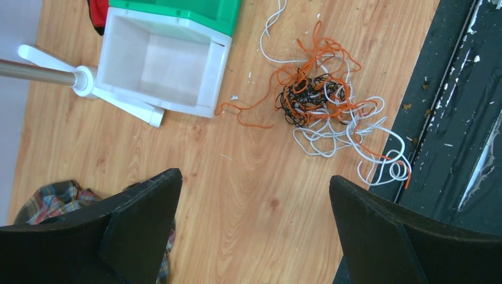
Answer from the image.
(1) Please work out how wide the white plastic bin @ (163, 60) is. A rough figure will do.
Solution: around 12 centimeters
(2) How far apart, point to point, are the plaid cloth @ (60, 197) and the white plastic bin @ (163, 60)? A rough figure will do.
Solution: around 34 centimeters
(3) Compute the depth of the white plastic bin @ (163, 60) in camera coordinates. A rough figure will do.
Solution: around 43 centimeters
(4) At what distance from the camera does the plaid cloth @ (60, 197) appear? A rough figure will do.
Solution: around 49 centimeters
